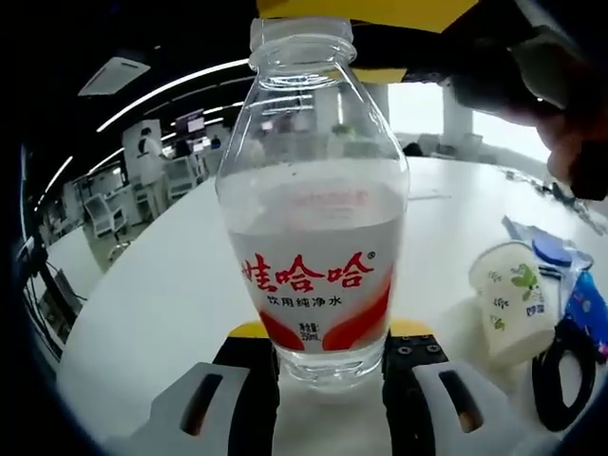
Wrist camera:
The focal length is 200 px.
Give me the depth of pixel (244, 75). Report lengths in m. Answer: 3.34
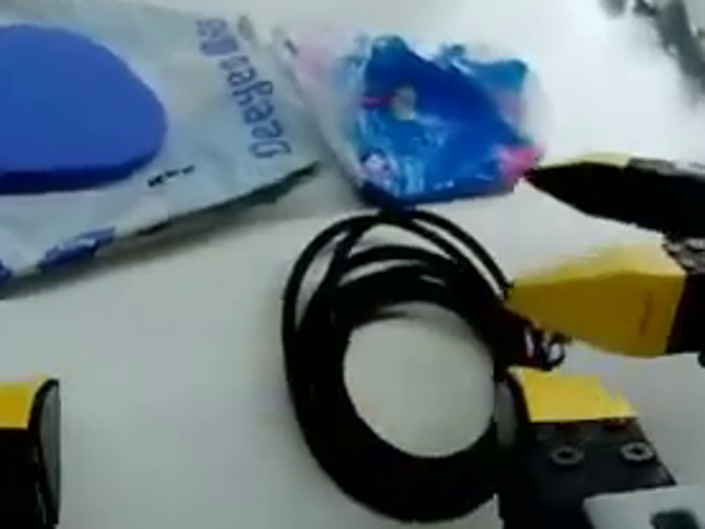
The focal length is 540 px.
Give me the depth of pixel (576, 479). Report lengths in m. Answer: 0.08
